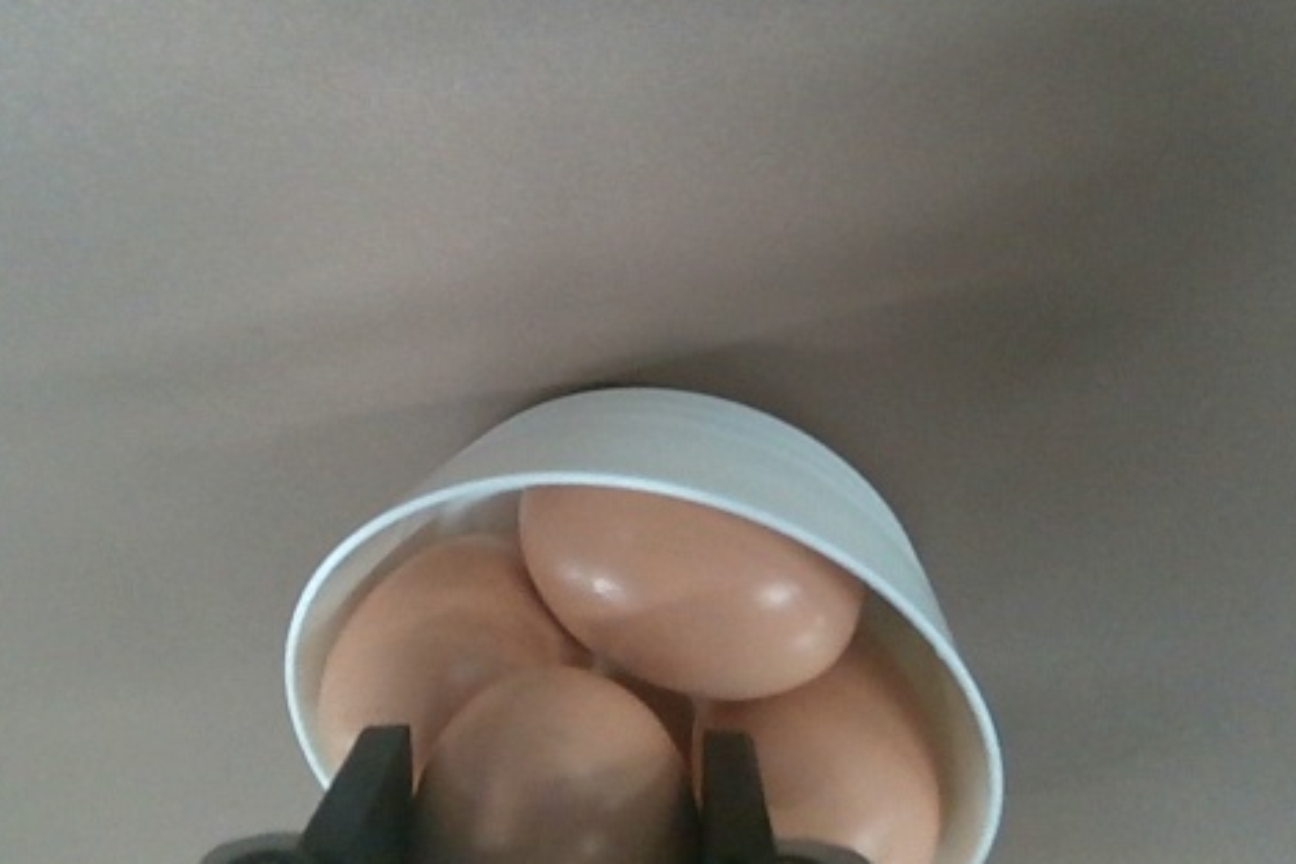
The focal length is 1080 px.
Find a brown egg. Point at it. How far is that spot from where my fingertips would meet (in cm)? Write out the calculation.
Where the fingertips would meet: at (562, 796), depth ≈ 16.4 cm
Brown egg: at (702, 602), depth ≈ 15.7 cm
Ahead = object depth - fingertip depth = 15.7 - 16.4 = -0.7 cm
Right of the fingertips ≈ 2.1 cm
Down from the fingertips ≈ -3.1 cm
Total distance = √(ahead² + right² + down²) = √((-0.7)² + 2.1² + (-3.1)²) = 3.8 cm
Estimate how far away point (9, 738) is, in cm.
29.0
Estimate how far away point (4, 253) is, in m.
0.205
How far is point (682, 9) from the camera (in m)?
0.159
